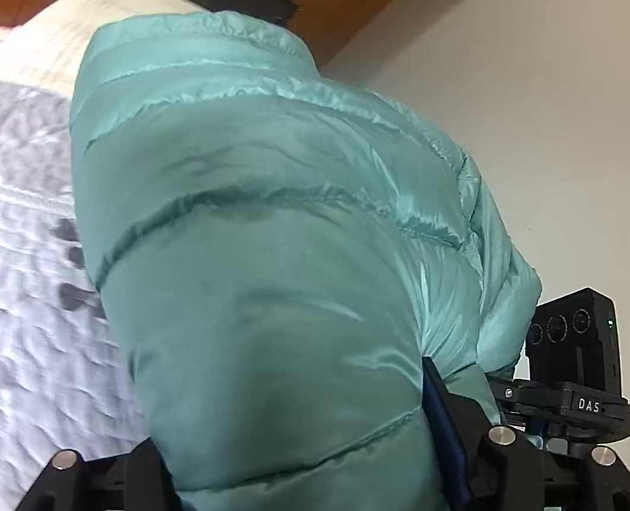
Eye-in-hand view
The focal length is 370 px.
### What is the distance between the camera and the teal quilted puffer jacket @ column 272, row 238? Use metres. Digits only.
0.085

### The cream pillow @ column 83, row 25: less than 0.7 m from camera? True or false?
True.

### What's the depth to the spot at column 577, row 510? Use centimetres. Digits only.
5.3

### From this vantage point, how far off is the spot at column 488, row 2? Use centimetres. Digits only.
144.5

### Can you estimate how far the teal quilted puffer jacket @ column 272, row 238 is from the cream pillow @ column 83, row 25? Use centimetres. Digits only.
57.3

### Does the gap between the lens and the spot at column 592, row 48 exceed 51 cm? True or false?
True.

